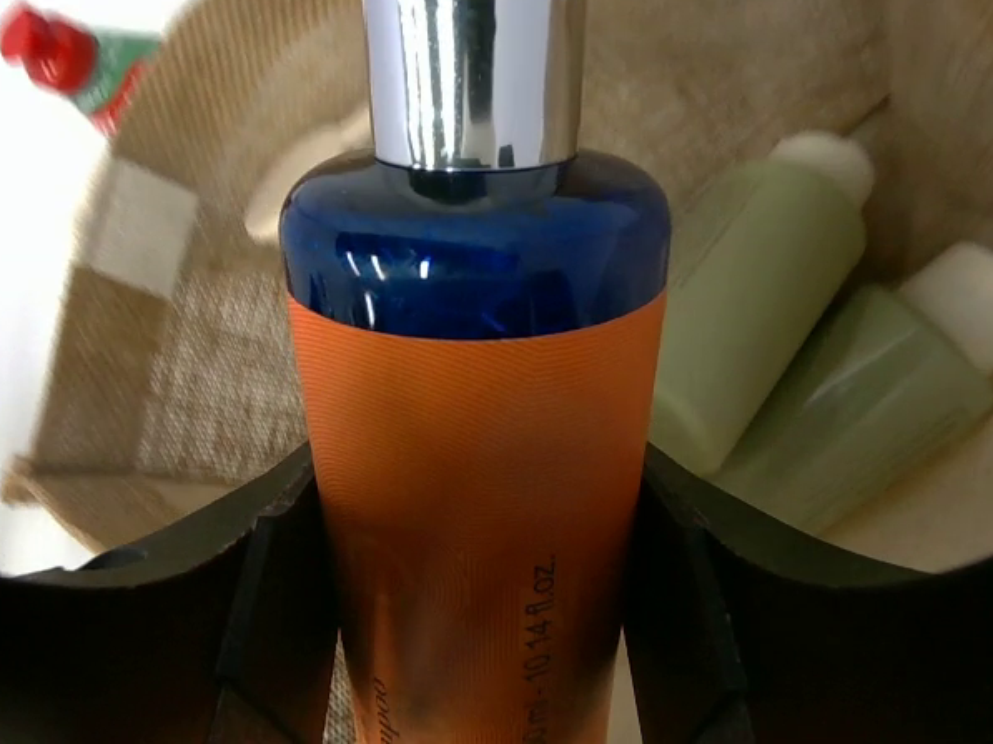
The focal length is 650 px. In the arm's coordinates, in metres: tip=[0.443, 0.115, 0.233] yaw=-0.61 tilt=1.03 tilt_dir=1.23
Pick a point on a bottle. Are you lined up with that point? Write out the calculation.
Bottle: at (481, 445)
Spot straight below the gripper: (479, 436)
Gap right in the picture ≈ 0.028 m
Gap up in the picture ≈ 0.001 m
Picture right, in the arm's axes = (cos(yaw), sin(yaw)) = (cos(-0.61), sin(-0.61)) = (0.820, -0.573)
Picture up, in the arm's axes = (-sin(yaw), cos(yaw)) = (0.573, 0.820)
Move = gap right × picture right + gap up × picture up = 0.028 × (0.820, -0.573) + 0.001 × (0.573, 0.820) = (0.024, -0.015) m
New position = tip + move = (0.443, 0.115) + (0.024, -0.015) = (0.467, 0.100) m
Distance to move = √(0.024² + (-0.015)²) = 0.028 m
Lined up (within 0.02 m)? 0.028 ≥ 0.02, so no
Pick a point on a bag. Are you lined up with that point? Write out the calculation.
Bag: at (198, 362)
Spot straight below the gripper: (479, 436)
Gap right in the picture ≈ -0.102 m
Gap up in the picture ≈ 0.024 m
Picture right, in the arm's axes = (cos(yaw), sin(yaw)) = (cos(-0.61), sin(-0.61)) = (0.820, -0.573)
Picture up, in the arm's axes = (-sin(yaw), cos(yaw)) = (0.573, 0.820)
Move = gap right × picture right + gap up × picture up = -0.102 × (0.820, -0.573) + 0.024 × (0.573, 0.820) = (-0.070, 0.078) m
New position = tip + move = (0.443, 0.115) + (-0.070, 0.078) = (0.373, 0.193) m
Distance to move = √((-0.070)² + 0.078²) = 0.105 m
Lined up (within 0.02 m)? 0.105 ≥ 0.02, so no
